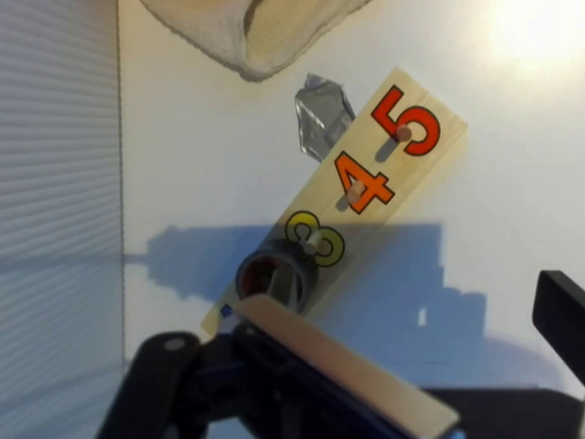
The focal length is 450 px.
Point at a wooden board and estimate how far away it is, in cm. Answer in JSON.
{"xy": [400, 105], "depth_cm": 26.1}
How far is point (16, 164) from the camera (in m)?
0.219
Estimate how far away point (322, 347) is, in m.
0.095
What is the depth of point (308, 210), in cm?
28.3
